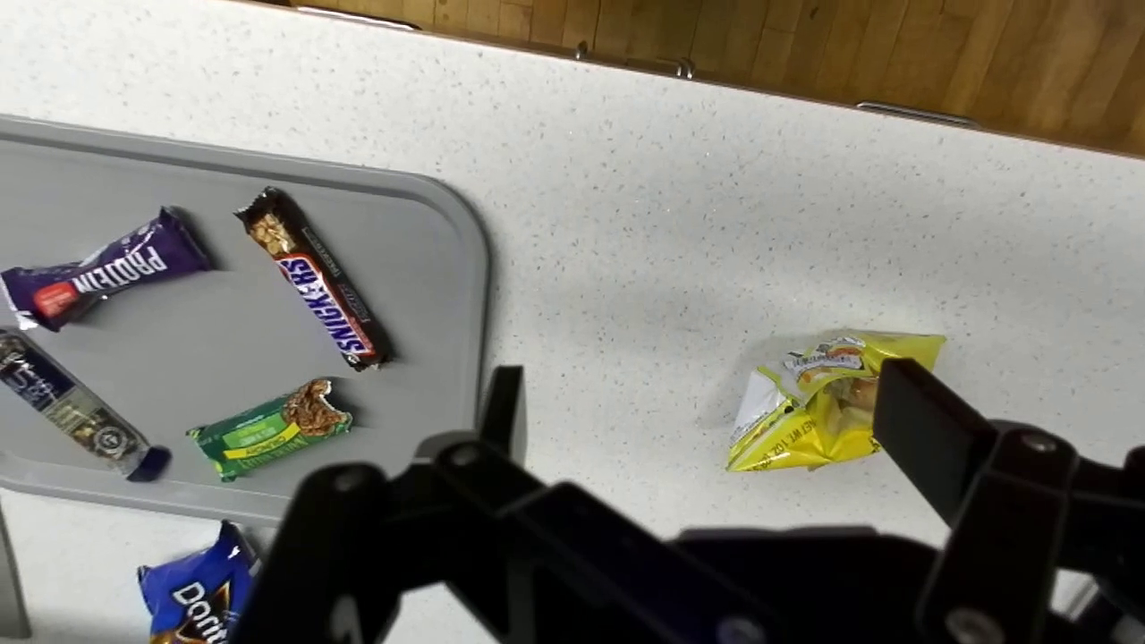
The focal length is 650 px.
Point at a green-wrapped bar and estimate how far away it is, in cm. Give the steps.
Position in the image: (260, 438)
Edge pixels: (206, 457), (334, 405)
Apparent span = √((334 − 206)² + (457 − 405)²) = 138 px
Physical span ≈ 10.9 cm
Depth = focal length × physical span / apparent span = 650 × 10.9 / 138 = 51.3 cm
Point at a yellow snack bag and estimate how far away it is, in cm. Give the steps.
Position in the image: (805, 438)
Edge pixels: (833, 338), (838, 464)
Apparent span = √((838 − 833)² + (464 − 338)²) = 126 px
Physical span ≈ 8.2 cm
Depth = focal length × physical span / apparent span = 650 × 8.2 / 126 = 42.3 cm
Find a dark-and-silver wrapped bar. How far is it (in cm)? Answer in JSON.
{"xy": [76, 406], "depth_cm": 49.0}
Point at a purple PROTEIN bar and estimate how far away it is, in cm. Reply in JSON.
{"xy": [108, 269], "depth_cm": 42.6}
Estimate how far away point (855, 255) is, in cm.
42.9
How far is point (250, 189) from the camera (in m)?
0.429
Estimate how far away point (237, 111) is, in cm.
41.1
